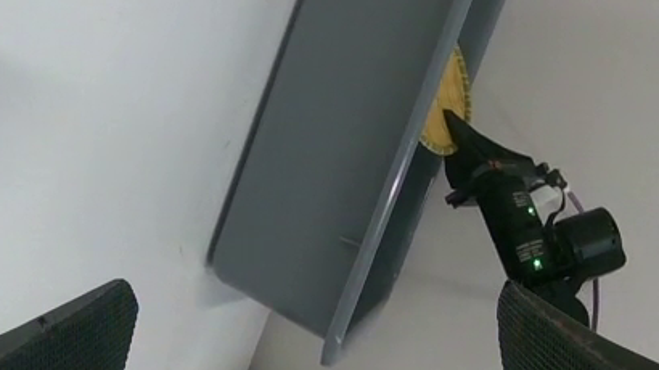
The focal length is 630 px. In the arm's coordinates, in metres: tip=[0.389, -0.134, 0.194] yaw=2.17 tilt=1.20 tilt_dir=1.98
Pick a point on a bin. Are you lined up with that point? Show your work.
Bin: at (370, 98)
Spot straight below the gripper: left of the image
Offset right in the image ~ 0.275 m
Offset up in the image ~ -0.273 m
Image right, in the arm's axes = (cos(yaw), sin(yaw)) = (cos(2.17), sin(2.17)) = (-0.564, 0.826)
Image up, in the arm's axes = (-sin(yaw), cos(yaw)) = (-0.826, -0.564)
Move = offset right * image right + offset up * image up = 0.275 * (-0.564, 0.826) + (-0.273) * (-0.826, -0.564) = (0.070, 0.381) m
Goal = tip + move = (0.389, -0.134) + (0.070, 0.381) = (0.459, 0.247) m
Distance to move = sqrt(0.070**2 + 0.381**2) = 0.387 m
Lined up (within 0.02 m)? 0.387 >= 0.02, so no
